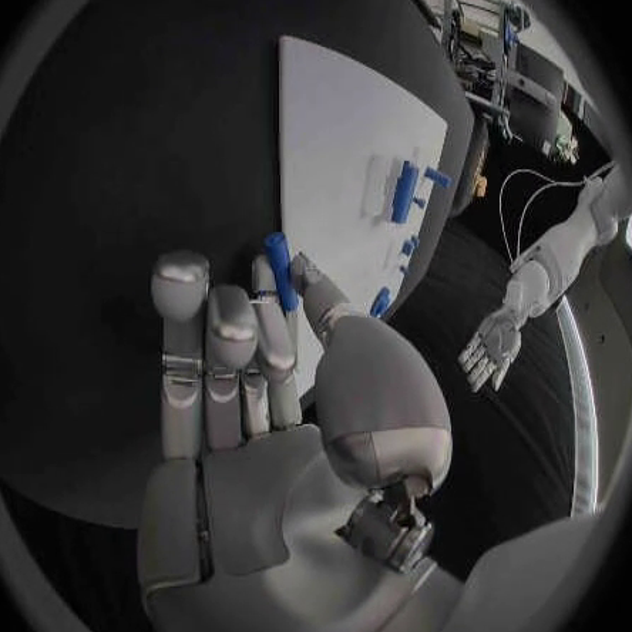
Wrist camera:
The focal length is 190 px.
Now determine: the point at <362, 259> or the small blue plastic peg at <278, 271>, which is farther from the camera? Use a full sentence.
Answer:
Of the point at <362, 259> and the small blue plastic peg at <278, 271>, the one farther from the camera is the point at <362, 259>.
How far back from the lens is the point at <305, 356>? Use a full sentence.
Answer:
By my estimate, the point at <305, 356> is 26.5 centimeters from the camera.
From the viewpoint of this shot, is the point at <309, 148> under 4.9 centimeters away?
Answer:
Nope.
Looking at this photo, is the point at <380, 251> or the point at <302, 190> farther from where the picture was taken? Use a full sentence.
Answer:
Of the point at <380, 251> and the point at <302, 190>, the more distant from the viewpoint is the point at <380, 251>.
i need the depth for the point at <356, 127>
Tell me briefly.
Answer:
The depth of the point at <356, 127> is 13.1 centimeters.
How far from the camera would you say the point at <285, 264> is? Use a full sentence.
Answer:
Looking through the camera, the point at <285, 264> is about 12.5 centimeters away.
The small blue plastic peg at <278, 271> is how far from the point at <305, 356>? Use a full sentence.
Answer:
Taking depth into account, the point at <305, 356> and the small blue plastic peg at <278, 271> are 15.6 centimeters apart.
